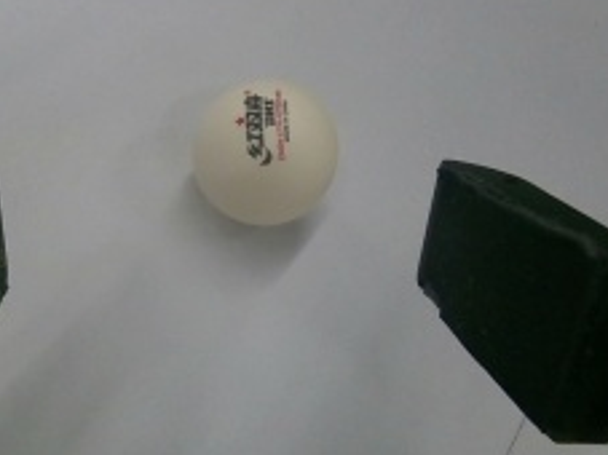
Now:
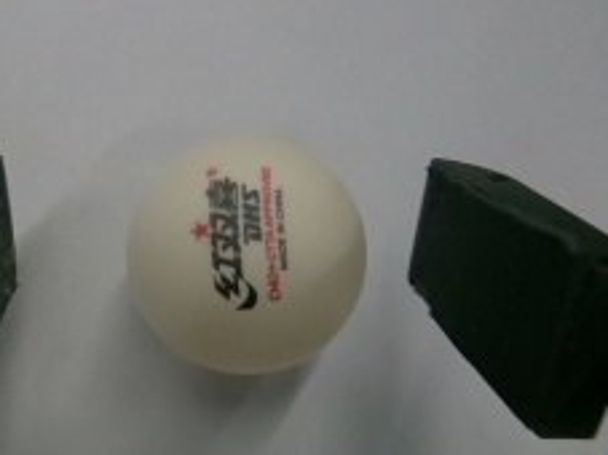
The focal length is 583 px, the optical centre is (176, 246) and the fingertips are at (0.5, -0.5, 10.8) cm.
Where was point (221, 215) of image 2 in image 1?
[252, 113]
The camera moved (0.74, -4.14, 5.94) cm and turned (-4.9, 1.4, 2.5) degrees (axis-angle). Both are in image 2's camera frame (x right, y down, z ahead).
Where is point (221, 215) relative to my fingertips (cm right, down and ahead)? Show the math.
Match in image 1: (252, 113)
Lens distortion: small
With the camera's turn undone = (252, 113) rotated by (4.9, -1.4, -2.5) degrees = (232, 57)
Shift in y = 57 - 215 = -158 px
Pixels from centre = 57 - 246 = -189 px
Depth = (focal length * move down - pixels from centre * move ahead) / shift = (583 * (-4.14) - (-189) * 5.94) / (-158) = (-2413.62 - (-1122.66)) / (-158) = -1290.96 / (-158) = 8.2 cm
Right of the camera = (x - centre x) * depth / focal length = (221 - 176) * 8.2 / 583 = 0.6 cm
Down from the camera = (y - centre y) * depth / focal length = (215 - 246) * 8.2 / 583 = -0.4 cm
From the fingertips = (right, down, depth) - fingertips = (0.6, -0.4, 8.2) - (0.5, -0.5, 10.8) = (0.1, 0.1, -2.6) cm
Between the fingers? yes
